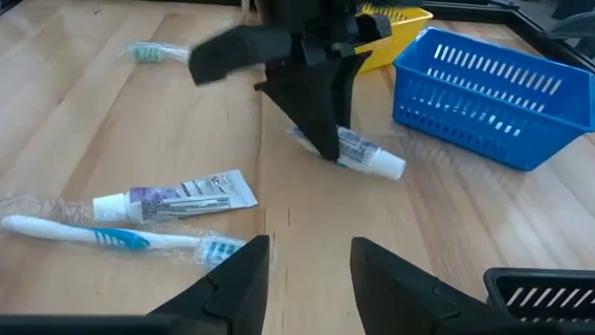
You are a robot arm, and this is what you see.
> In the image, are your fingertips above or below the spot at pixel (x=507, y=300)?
above
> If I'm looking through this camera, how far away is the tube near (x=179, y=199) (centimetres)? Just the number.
21.5
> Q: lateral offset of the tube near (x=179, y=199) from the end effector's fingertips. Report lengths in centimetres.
left: 7.8
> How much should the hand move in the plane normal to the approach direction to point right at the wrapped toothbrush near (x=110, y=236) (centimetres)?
left: 11.5, down: 4.1
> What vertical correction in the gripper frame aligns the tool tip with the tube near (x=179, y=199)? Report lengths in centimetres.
down: 2.6
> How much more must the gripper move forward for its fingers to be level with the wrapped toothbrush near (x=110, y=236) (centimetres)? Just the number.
8.3
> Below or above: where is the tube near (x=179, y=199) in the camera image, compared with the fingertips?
above
